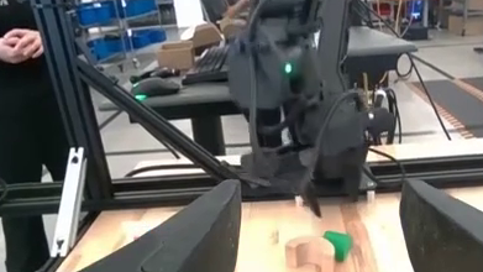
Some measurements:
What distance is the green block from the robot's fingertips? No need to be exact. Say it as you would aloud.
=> Forty centimetres
